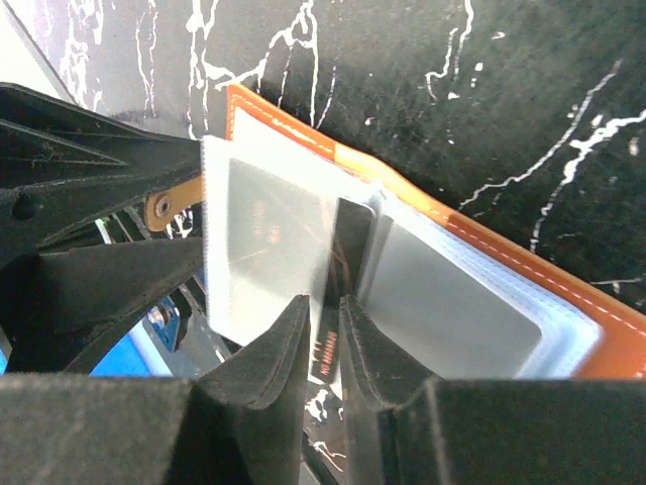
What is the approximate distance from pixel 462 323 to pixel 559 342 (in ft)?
0.086

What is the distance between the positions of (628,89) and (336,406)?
0.545 ft

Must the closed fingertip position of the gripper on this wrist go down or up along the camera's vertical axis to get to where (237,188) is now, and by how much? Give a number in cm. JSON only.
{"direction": "up", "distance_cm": 4.0}

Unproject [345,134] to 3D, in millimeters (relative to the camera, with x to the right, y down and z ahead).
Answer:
(7, -34, 140)

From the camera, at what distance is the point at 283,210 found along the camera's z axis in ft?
0.502

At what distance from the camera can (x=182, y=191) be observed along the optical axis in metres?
0.186

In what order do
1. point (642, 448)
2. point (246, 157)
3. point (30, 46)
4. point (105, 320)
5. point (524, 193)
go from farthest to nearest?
point (30, 46) > point (105, 320) > point (246, 157) > point (524, 193) > point (642, 448)

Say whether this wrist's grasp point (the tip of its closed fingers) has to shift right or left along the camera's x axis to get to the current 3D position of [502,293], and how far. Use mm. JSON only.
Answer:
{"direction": "right", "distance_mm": 46}

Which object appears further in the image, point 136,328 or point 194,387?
point 136,328

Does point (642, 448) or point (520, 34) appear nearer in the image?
point (642, 448)

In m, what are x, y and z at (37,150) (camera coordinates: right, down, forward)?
(-0.098, -0.032, 0.150)

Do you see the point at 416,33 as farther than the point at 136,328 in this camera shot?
No

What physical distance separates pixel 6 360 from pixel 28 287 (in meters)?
0.033

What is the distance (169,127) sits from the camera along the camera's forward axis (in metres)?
0.227

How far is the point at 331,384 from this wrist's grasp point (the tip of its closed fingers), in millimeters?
48

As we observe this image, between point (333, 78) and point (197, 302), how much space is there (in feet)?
0.671

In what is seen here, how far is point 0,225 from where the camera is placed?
0.118 m

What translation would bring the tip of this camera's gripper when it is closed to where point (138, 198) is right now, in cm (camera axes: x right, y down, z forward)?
(-6.6, -3.6, 0.8)

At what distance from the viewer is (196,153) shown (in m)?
0.175

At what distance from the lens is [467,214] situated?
0.117 meters

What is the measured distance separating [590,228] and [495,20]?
0.166 ft

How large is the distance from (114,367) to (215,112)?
335 mm

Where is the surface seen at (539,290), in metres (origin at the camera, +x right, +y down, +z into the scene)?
(0.053, 0.012, 0.105)

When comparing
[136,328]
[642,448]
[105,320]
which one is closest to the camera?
[642,448]

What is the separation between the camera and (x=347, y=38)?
126 millimetres

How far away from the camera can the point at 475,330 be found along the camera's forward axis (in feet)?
0.395

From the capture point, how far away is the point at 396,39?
0.377 feet
